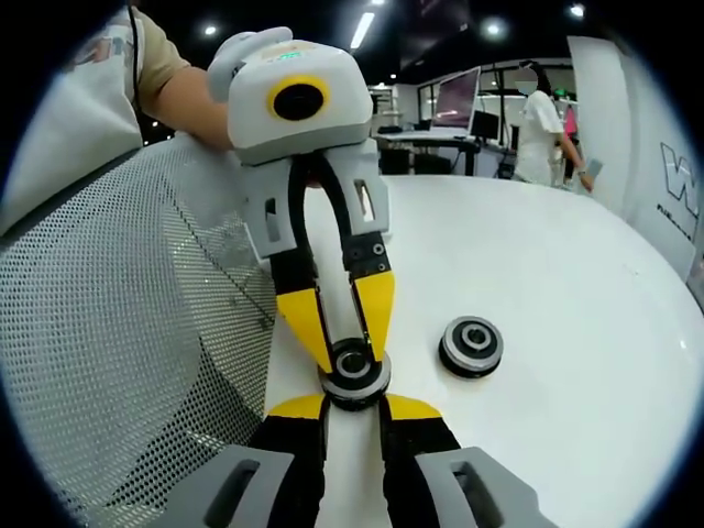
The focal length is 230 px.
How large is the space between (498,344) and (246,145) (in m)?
0.179

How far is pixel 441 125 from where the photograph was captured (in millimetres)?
634

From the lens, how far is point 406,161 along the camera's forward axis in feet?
8.734

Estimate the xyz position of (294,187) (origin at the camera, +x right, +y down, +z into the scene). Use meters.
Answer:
(-0.034, -0.052, 0.120)

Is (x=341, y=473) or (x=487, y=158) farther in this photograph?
(x=487, y=158)

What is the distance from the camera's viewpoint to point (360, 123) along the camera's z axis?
9.2cm

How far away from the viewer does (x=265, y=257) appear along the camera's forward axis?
11.6 cm

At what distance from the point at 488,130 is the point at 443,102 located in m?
1.806

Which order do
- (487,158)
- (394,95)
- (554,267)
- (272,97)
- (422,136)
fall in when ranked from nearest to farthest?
(272,97) → (554,267) → (422,136) → (487,158) → (394,95)

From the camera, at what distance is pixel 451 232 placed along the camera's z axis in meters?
0.278

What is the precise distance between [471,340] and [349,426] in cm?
8.9

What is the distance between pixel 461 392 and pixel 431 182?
479 mm

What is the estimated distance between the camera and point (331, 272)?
22.6 centimetres

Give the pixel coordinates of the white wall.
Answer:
[663,132]

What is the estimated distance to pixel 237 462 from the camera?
0.152ft

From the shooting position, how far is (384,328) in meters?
0.116

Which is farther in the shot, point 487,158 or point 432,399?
point 487,158

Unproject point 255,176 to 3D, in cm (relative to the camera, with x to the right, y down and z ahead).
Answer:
(-5.5, -5.7, 11.2)
